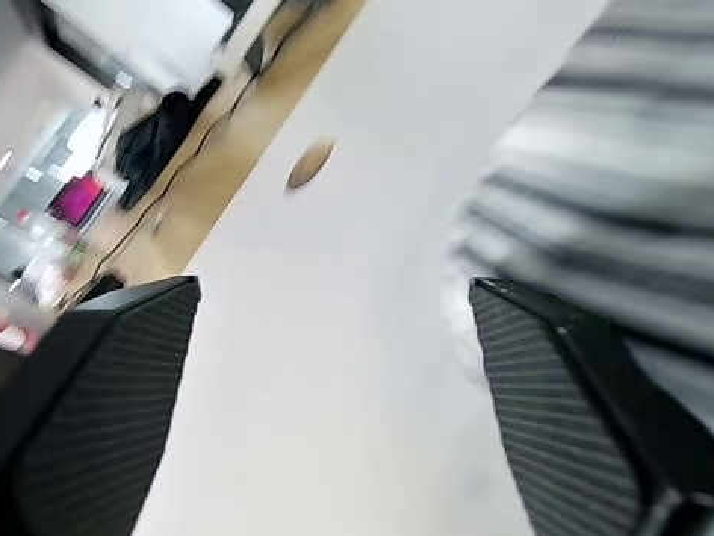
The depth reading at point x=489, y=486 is 11 cm.
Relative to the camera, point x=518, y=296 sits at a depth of 9 cm.
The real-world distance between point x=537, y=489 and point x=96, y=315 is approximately 7 cm.
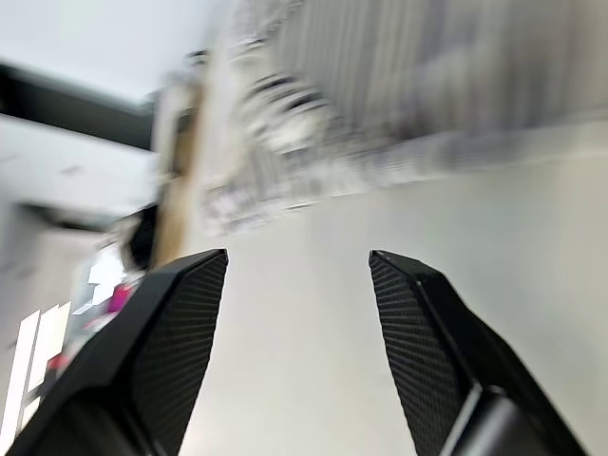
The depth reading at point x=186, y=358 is 7 cm.
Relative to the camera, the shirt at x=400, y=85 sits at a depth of 13 cm.
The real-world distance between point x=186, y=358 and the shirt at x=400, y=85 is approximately 14 cm.
